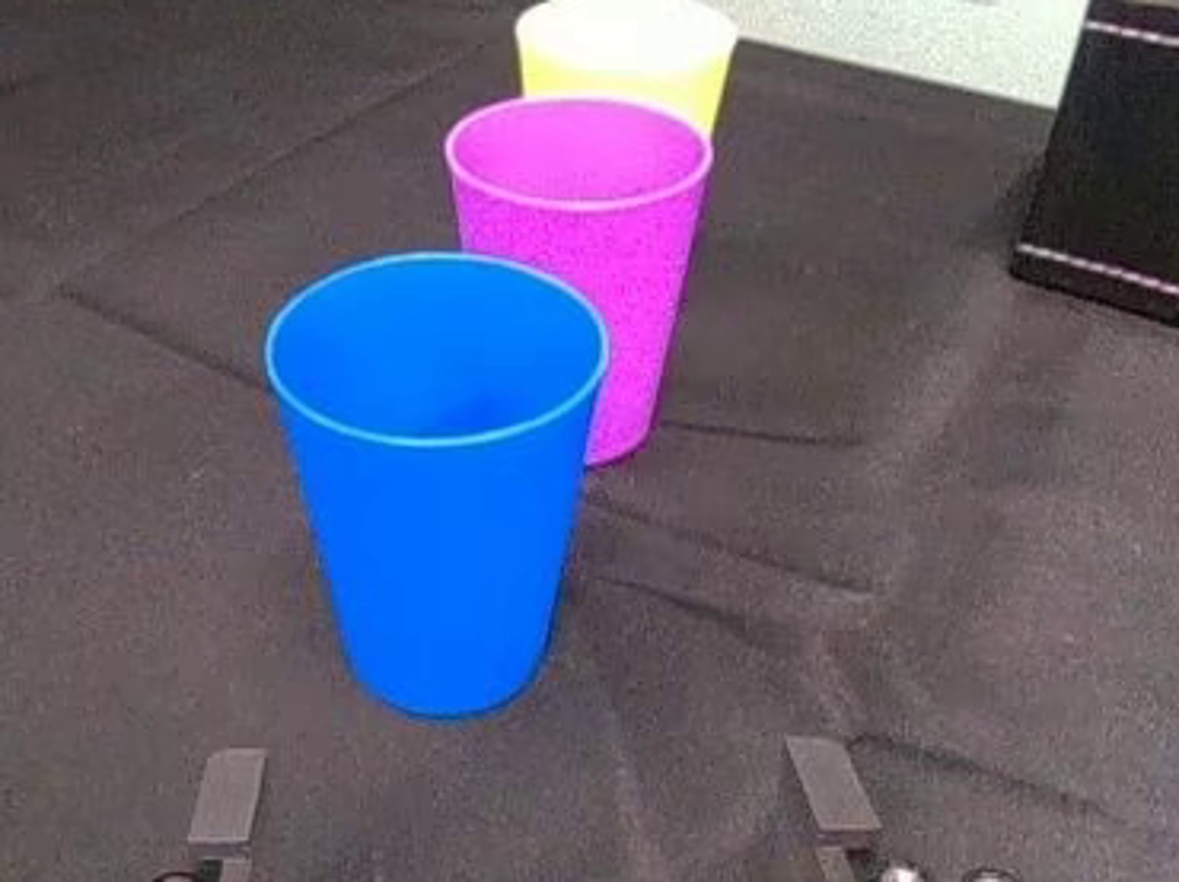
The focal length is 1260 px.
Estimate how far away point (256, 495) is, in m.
0.324
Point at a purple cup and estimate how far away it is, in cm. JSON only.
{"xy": [536, 167], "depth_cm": 33.4}
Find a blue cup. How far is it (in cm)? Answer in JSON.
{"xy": [438, 377], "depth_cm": 27.2}
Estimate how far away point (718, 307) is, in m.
0.395
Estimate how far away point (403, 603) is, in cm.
23.8
